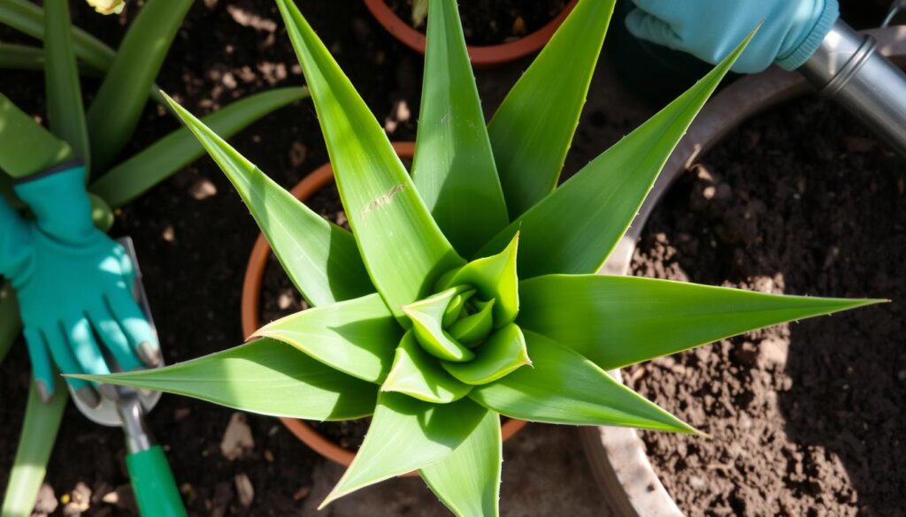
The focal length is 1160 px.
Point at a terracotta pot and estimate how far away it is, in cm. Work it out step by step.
Position in the image: (256, 322)
Opposite edges: (291, 191), (345, 463)
Span in the image = √((345 - 291)² + (463 - 191)²) = 277 px
True span ≈ 28.6 cm
Depth = focal length × true span / span in the image = 1160 × 28.6 / 277 = 119.8 cm
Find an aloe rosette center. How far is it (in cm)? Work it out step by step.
Position in the image: (461, 331)
Opposite edges: (410, 395), (518, 235)
Span in the image = √((518 - 410)² + (395 - 235)²) = 193 px
True span ≈ 14.8 cm
Depth = focal length × true span / span in the image = 1160 × 14.8 / 193 = 89.0 cm
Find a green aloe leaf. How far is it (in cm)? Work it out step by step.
Position in the image: (654, 315)
Opposite edges: (521, 315), (877, 301)
Span in the image = √((877 - 521)² + (315 - 301)²) = 356 px
True span ≈ 26.5 cm
Depth = focal length × true span / span in the image = 1160 × 26.5 / 356 = 86.3 cm
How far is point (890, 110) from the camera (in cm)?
107.3
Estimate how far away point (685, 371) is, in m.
1.173
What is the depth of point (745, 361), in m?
1.167
